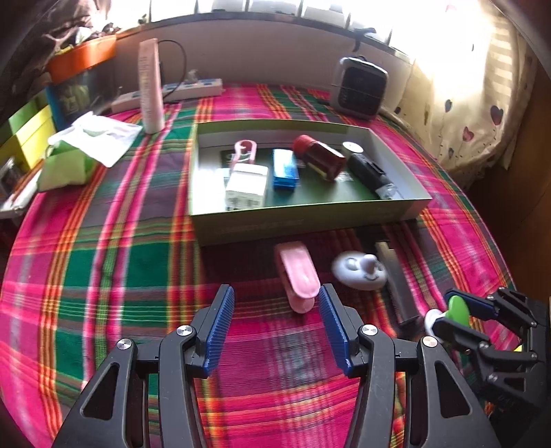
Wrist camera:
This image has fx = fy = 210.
Query: How distant is the power strip located at (179, 91) from the spot at pixel (104, 320)? Tell me briefly.
Result: It comes to 42.8 centimeters.
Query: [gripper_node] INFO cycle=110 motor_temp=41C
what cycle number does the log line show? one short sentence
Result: The log line shows cycle 110.
Query: How far off is the spot located at (360, 88) from whoever took this picture? Tell me briefly.
Result: Depth: 33.4 centimeters.
Query: What's the camera depth reading for the power strip located at (179, 91)? Tell me briefly.
Result: Roughly 33.3 centimeters from the viewpoint.
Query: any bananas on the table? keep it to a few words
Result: No, no bananas visible.
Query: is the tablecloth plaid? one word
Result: Yes
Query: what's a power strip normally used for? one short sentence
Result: It's used to plug several electrical devices into one wall outlet.
